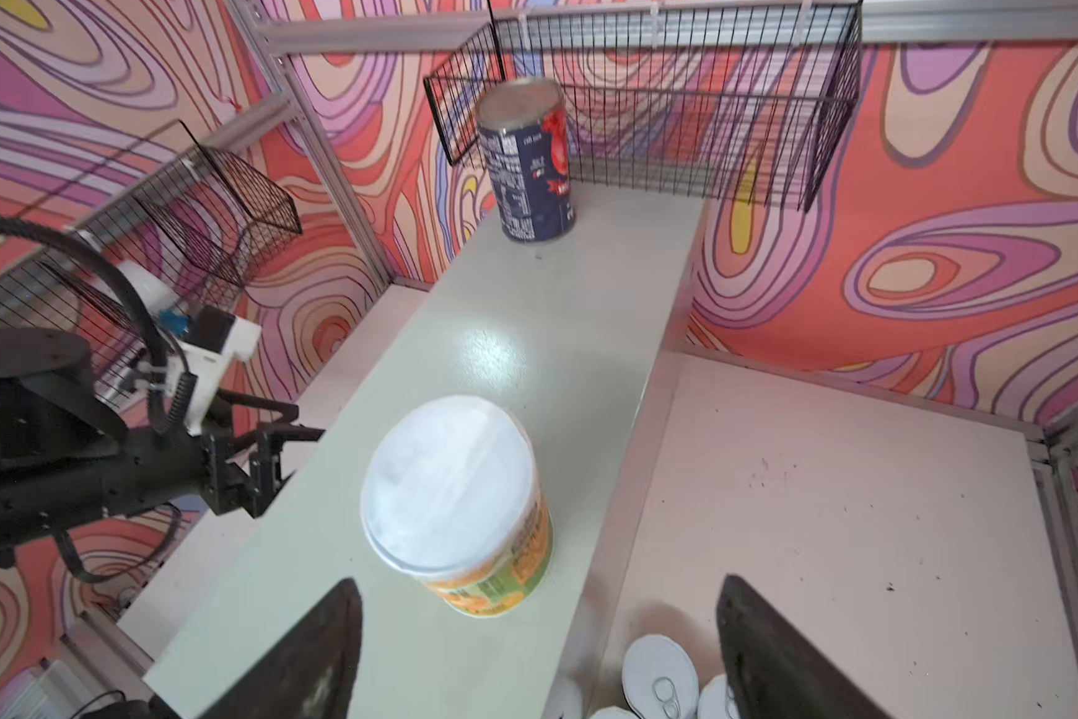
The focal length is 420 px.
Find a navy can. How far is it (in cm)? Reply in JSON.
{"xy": [521, 109], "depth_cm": 32.3}
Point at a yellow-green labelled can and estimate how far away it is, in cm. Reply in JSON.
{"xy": [455, 507], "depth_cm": 16.7}
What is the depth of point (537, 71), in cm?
55.2
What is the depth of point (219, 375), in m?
0.33
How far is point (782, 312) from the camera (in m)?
0.64
